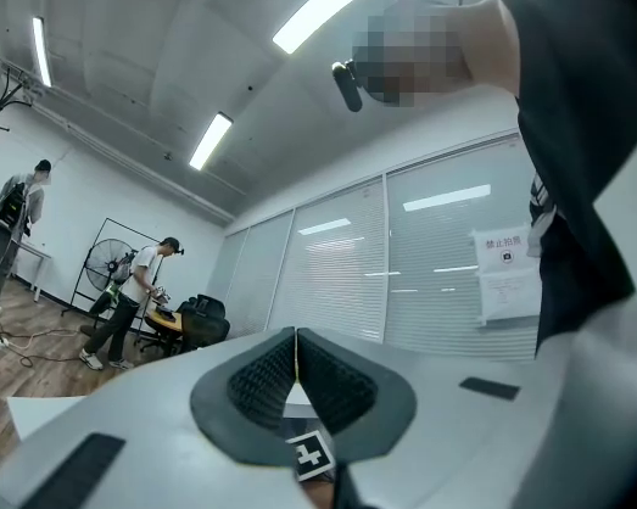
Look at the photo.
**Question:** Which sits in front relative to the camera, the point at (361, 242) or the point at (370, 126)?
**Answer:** That's the point at (361, 242).

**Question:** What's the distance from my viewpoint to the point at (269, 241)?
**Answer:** The camera is 2.52 m from the point at (269, 241).

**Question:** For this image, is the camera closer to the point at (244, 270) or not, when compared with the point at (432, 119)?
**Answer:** no

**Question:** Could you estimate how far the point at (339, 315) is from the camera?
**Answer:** The camera is 1.45 m from the point at (339, 315).

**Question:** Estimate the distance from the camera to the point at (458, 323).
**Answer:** Maybe 0.92 m.

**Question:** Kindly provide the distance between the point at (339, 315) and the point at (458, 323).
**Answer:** Approximately 0.83 m.

